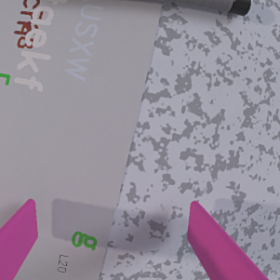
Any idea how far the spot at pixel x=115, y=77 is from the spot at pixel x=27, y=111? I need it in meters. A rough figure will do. 0.05
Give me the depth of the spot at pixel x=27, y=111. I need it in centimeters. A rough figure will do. 12
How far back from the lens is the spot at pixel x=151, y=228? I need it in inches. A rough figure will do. 5
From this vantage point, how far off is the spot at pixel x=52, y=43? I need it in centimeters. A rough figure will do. 12
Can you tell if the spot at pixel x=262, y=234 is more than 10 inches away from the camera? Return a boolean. false
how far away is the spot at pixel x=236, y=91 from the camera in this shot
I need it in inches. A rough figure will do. 5
